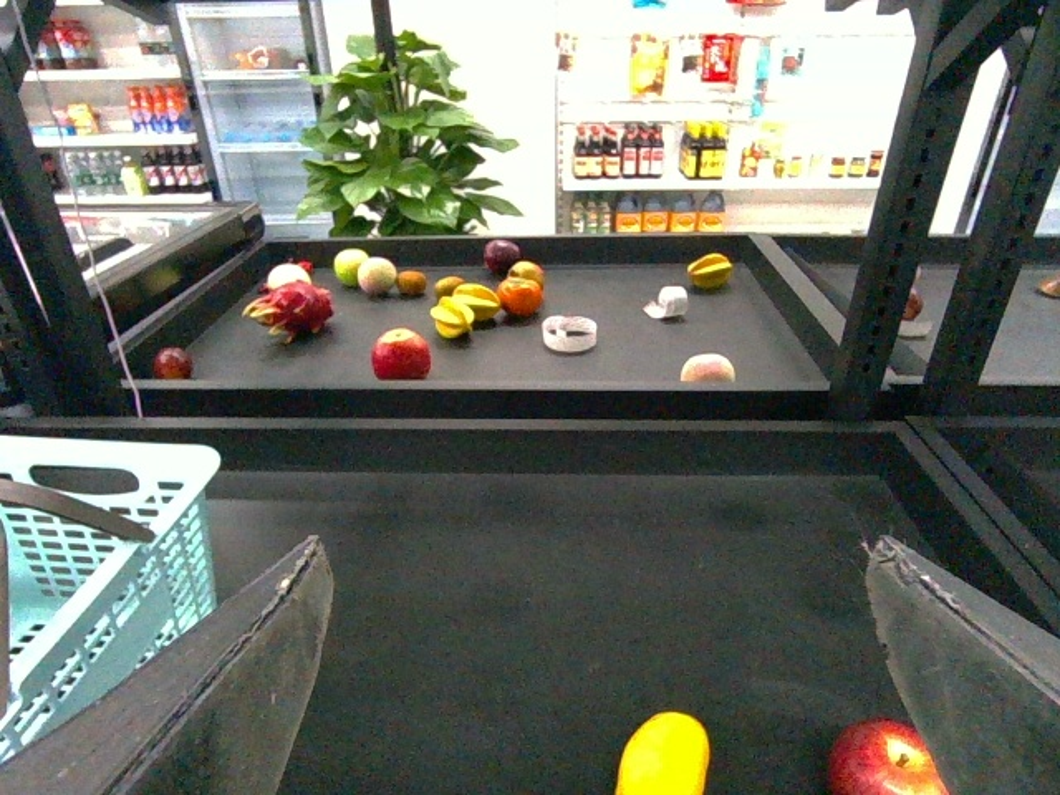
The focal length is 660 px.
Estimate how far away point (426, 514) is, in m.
0.784
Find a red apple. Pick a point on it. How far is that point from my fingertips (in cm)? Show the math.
Where the fingertips would meet: at (582, 553), depth ≈ 10.0 cm
Red apple: at (399, 351), depth ≈ 102.5 cm
Ahead = object depth − fingertip depth = 102.5 − 10.0 = 92.5 cm
Right of the fingertips ≈ -21.1 cm
Down from the fingertips ≈ -10.5 cm
Distance = √(ahead² + right² + down²) = √(92.5² + (-21.1)² + (-10.5)²) = 95.5 cm
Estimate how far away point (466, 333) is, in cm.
121.1
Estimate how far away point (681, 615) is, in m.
0.649
